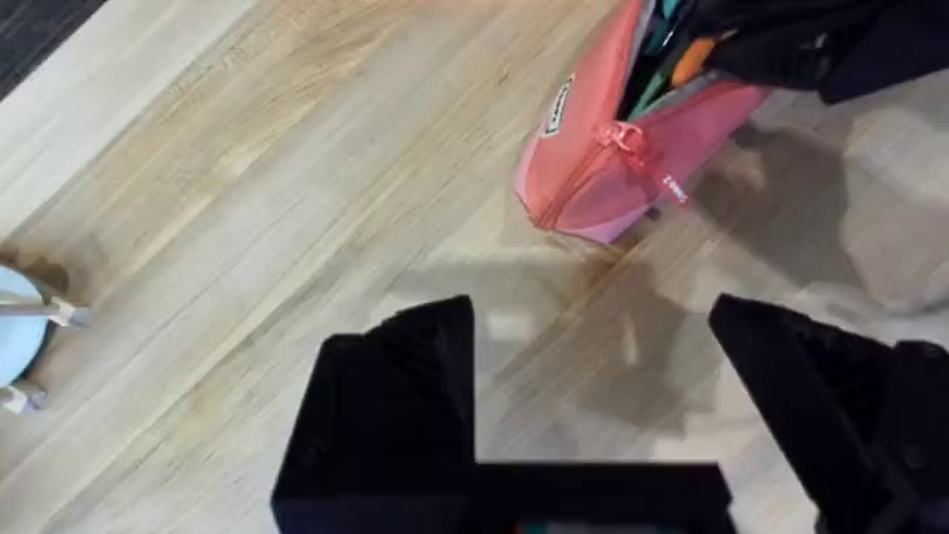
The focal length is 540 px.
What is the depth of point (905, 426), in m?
0.14
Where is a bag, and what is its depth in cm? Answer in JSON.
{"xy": [604, 163], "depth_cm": 27.7}
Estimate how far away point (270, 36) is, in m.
0.40
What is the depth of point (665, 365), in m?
0.35
